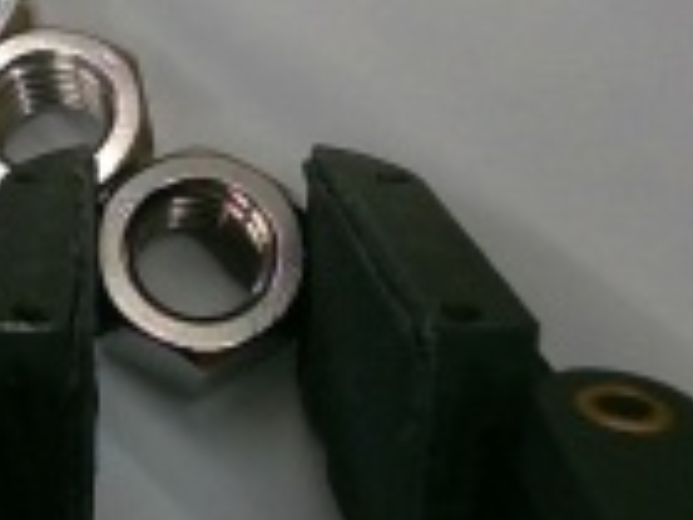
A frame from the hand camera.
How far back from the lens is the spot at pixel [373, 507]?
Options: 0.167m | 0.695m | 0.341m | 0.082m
0.082m
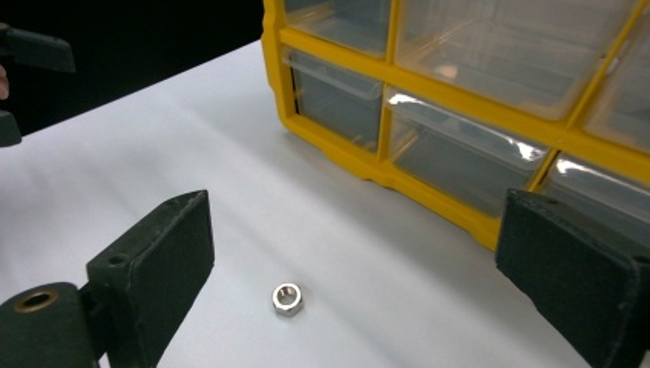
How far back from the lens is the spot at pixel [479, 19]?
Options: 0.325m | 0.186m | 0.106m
0.186m
